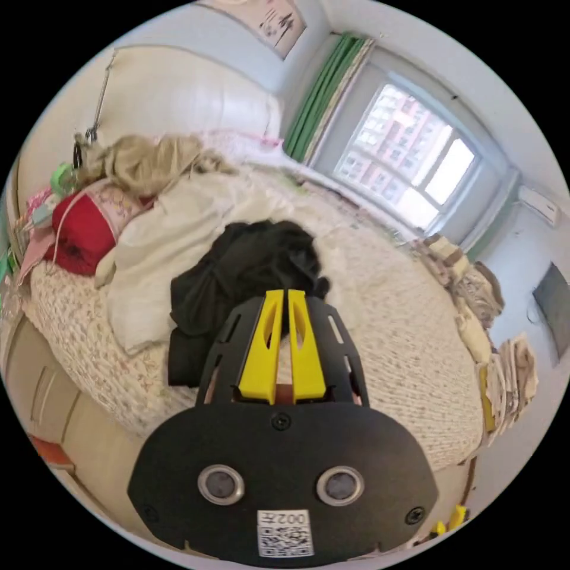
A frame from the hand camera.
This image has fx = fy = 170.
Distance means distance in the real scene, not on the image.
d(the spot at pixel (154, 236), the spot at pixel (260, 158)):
114 cm
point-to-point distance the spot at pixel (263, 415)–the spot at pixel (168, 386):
16 cm
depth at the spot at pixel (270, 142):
115 cm
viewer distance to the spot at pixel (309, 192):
84 cm
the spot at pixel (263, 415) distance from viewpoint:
5 cm
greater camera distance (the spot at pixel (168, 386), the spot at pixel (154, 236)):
the spot at pixel (154, 236)
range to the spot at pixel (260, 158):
95 cm
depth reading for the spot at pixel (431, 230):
206 cm
